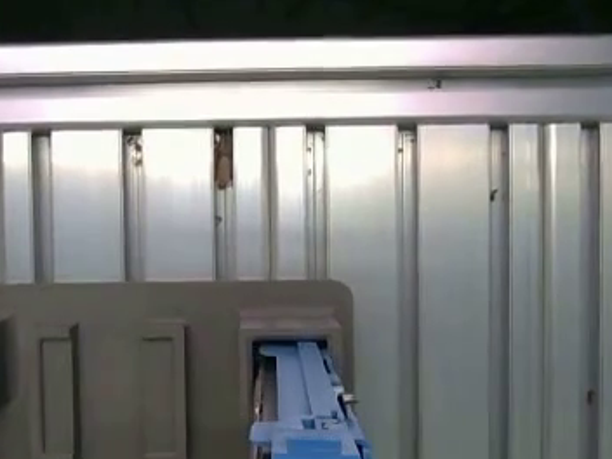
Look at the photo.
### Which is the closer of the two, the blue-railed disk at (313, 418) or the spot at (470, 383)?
the blue-railed disk at (313, 418)

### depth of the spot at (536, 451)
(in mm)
305 millimetres

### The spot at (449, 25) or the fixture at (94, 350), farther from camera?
the spot at (449, 25)

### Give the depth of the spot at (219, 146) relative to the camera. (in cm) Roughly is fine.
30 centimetres

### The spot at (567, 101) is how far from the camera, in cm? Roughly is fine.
31 centimetres

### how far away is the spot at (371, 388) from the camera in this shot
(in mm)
301 millimetres

